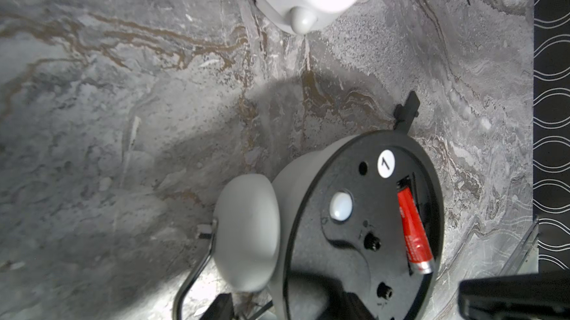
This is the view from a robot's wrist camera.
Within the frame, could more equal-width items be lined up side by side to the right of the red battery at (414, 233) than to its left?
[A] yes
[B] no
B

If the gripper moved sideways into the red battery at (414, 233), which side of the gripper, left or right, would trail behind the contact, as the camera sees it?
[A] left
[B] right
A

